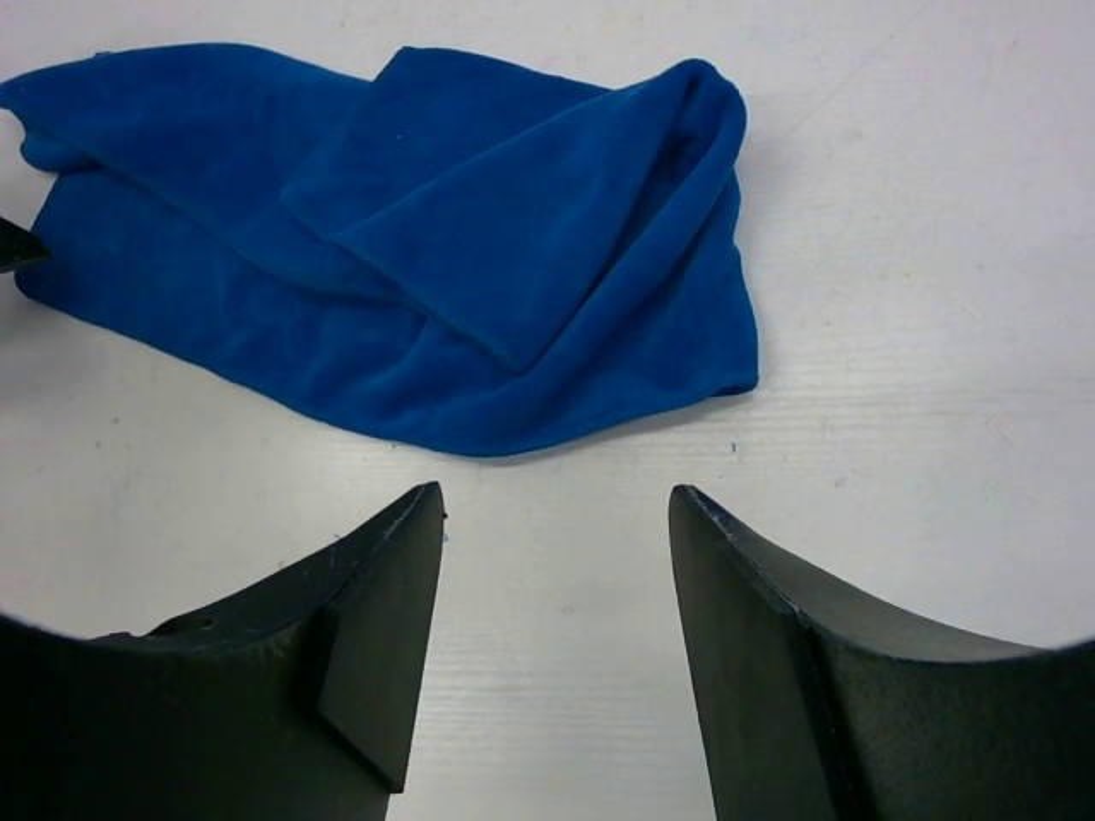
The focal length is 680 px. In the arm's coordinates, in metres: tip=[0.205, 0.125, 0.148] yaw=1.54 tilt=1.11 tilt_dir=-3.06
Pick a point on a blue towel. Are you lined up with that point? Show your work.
Blue towel: pixel (469, 255)
Going straight down, the gripper lands at: (630, 533)
Offset right in the picture: about -0.056 m
Offset up in the picture: about 0.108 m
Picture right, in the arm's axes = (cos(yaw), sin(yaw)) = (cos(1.54), sin(1.54)) = (0.031, 1.000)
Picture up, in the arm's axes = (-sin(yaw), cos(yaw)) = (-1.000, 0.031)
Move = offset right * picture right + offset up * picture up = -0.056 * (0.031, 1.000) + 0.108 * (-1.000, 0.031) = (-0.110, -0.053) m
Goal = tip + move = (0.205, 0.125) + (-0.110, -0.053) = (0.095, 0.072) m
Length of the move = sqrt((-0.110)^2 + (-0.053)^2) = 0.122 m
Lined up (within 0.02 m)? 0.122 >= 0.02, so no
